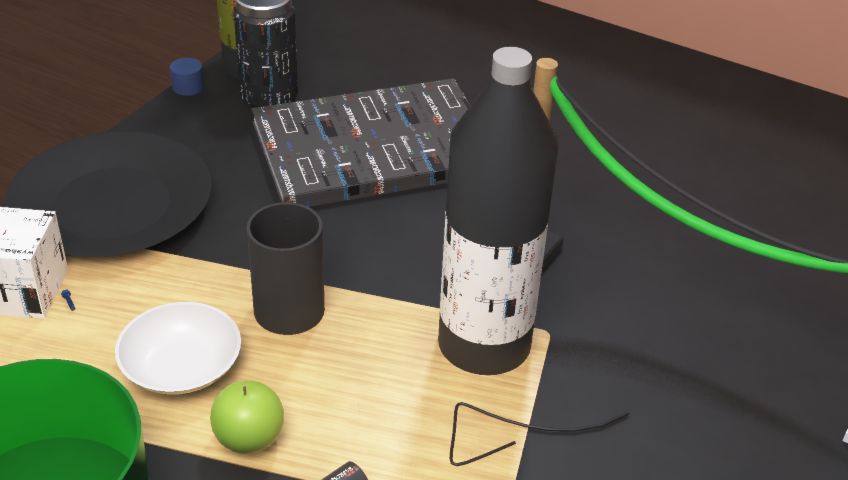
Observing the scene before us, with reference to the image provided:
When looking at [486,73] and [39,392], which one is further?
[486,73]

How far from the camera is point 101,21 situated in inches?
122.95

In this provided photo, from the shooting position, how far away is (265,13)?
129.2cm

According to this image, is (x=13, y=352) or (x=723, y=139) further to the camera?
(x=723, y=139)

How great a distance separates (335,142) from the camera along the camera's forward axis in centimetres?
129.9

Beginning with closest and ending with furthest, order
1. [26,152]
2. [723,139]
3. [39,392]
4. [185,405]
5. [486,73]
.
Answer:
[39,392]
[185,405]
[723,139]
[486,73]
[26,152]

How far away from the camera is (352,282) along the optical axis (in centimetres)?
115.6

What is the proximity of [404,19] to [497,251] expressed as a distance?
657 millimetres

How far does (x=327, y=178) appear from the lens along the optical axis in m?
1.249

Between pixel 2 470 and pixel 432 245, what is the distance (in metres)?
0.467

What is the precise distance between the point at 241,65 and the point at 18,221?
0.358m

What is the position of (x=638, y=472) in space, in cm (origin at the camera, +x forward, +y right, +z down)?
(99.0, 18.2, 19.7)

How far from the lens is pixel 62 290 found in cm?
112.0

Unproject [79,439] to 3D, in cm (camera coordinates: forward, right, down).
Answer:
(99.1, -29.2, 16.9)

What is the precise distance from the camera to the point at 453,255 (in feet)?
3.269

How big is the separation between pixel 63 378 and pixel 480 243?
1.170 feet

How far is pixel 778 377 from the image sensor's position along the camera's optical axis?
107.9cm
